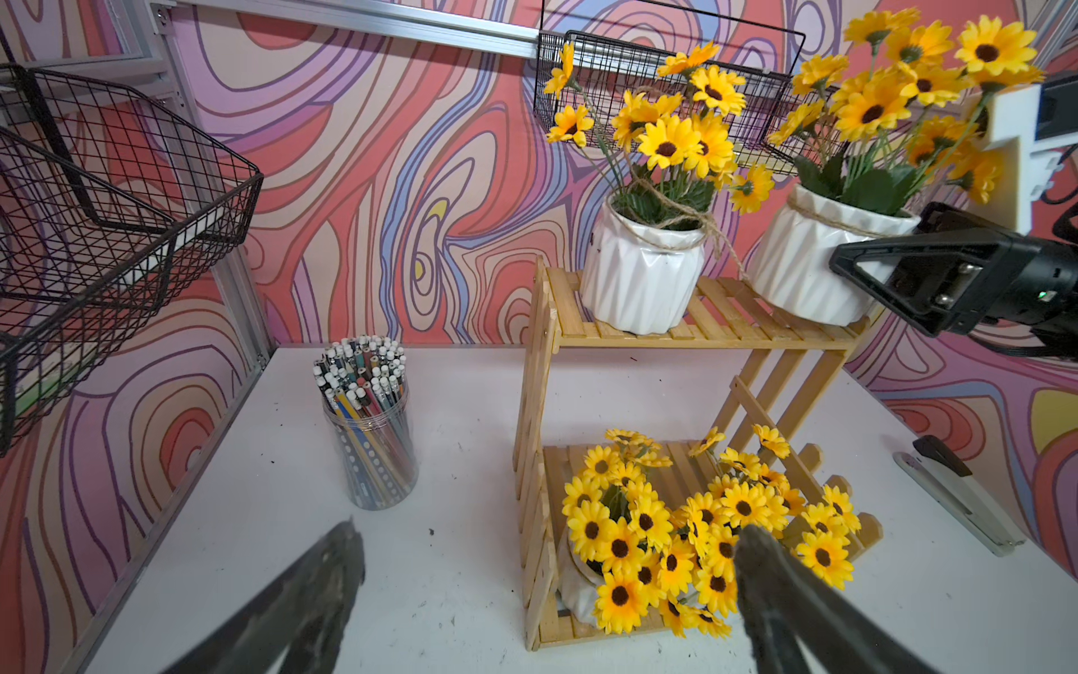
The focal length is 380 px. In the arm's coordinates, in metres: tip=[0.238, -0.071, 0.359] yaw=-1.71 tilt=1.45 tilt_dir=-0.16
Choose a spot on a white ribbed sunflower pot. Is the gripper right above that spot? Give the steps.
White ribbed sunflower pot: at (791, 277)
Where the gripper would land: below the image
Error right in the image ≈ 0.201 m
Error up in the image ≈ 0.215 m
Image right, in the arm's axes = (cos(yaw), sin(yaw)) = (cos(-1.71), sin(-1.71)) = (-0.139, -0.990)
Image up, in the arm's axes = (-sin(yaw), cos(yaw)) = (0.990, -0.139)
Move = error right · image right + error up · image up = 0.201 · (-0.139, -0.990) + 0.215 · (0.990, -0.139) = (0.185, -0.229) m
Goal = tip + move = (0.238, -0.071) + (0.185, -0.229) = (0.423, -0.300) m
Distance to move = √(0.185² + (-0.229)²) = 0.294 m
Lined up (within 0.02 m)? 0.294 ≥ 0.02, so no
